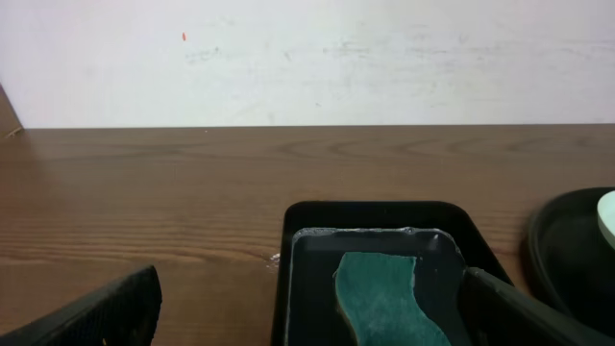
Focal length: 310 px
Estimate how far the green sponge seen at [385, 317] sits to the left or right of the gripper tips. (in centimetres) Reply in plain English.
For the green sponge seen at [385, 317]: 5.8 cm to the right.

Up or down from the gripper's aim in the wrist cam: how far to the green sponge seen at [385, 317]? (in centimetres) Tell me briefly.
About 12.9 cm down.

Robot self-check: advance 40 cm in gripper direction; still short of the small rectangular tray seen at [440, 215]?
no

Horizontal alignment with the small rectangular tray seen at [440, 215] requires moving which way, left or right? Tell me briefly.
Right, judging by the image.

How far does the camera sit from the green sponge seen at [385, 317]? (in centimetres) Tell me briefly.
23.4 cm, roughly.

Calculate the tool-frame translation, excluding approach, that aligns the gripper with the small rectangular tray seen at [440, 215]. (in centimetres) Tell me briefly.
Shift 14.1 cm to the right and 11.7 cm down.

